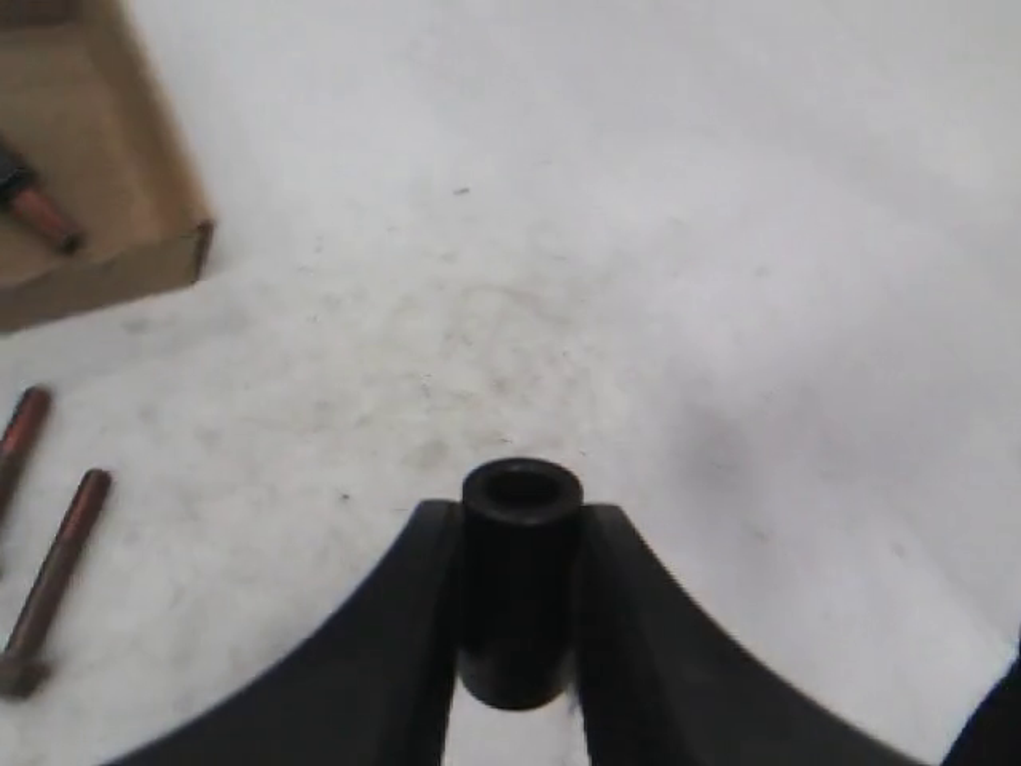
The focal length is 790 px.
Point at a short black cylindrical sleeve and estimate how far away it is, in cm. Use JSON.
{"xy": [519, 581], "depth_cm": 10.6}
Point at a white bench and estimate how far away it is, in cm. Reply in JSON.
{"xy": [672, 272], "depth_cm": 48.5}
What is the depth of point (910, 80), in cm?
74.8
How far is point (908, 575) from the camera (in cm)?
41.7
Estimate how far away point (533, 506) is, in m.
0.115
